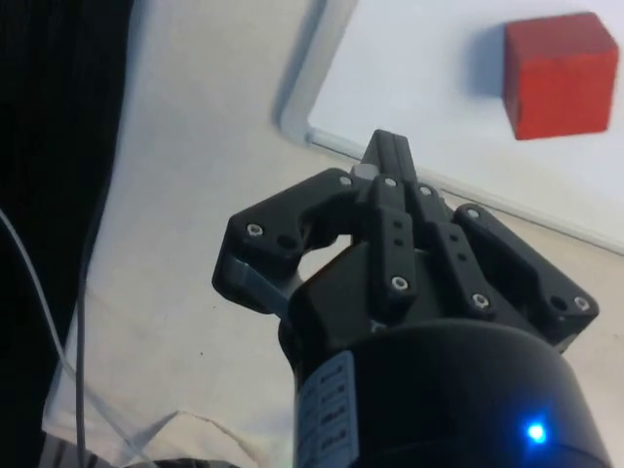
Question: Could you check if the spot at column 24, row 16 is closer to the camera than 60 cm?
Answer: no

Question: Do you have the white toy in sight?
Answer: no

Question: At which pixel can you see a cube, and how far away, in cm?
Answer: column 560, row 75, 30 cm

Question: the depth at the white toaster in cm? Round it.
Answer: I can't see the white toaster here.

